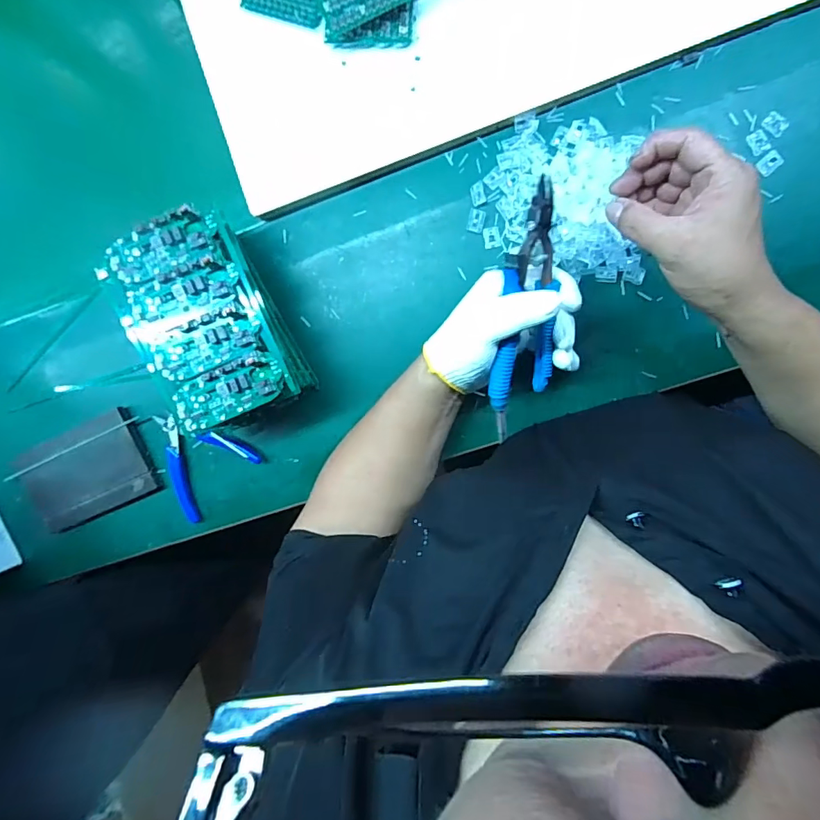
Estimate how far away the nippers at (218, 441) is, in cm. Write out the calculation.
Opposite edges: (166, 463), (265, 463)
Real size: about 10.7 cm
Size in pixels = 265 - 166 = 99 px
Focal length: about 470 px
Depth = focal length * real size / size in pixels = 470 * 10.7 / 99 = 50.8 cm
